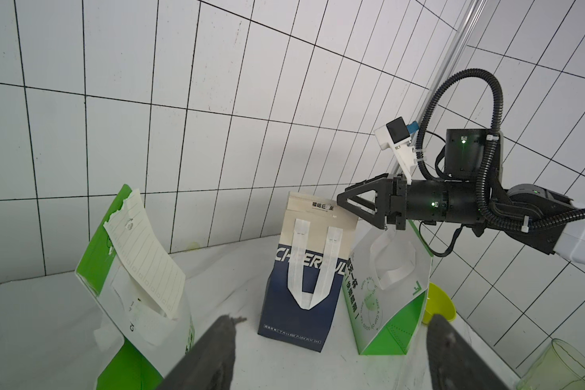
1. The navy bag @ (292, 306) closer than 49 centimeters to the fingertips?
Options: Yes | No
Yes
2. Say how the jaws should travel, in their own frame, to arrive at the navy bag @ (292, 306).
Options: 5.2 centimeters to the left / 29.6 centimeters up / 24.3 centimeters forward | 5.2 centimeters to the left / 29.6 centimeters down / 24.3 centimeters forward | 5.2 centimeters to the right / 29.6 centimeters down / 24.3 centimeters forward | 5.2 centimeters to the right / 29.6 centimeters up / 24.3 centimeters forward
5.2 centimeters to the left / 29.6 centimeters down / 24.3 centimeters forward
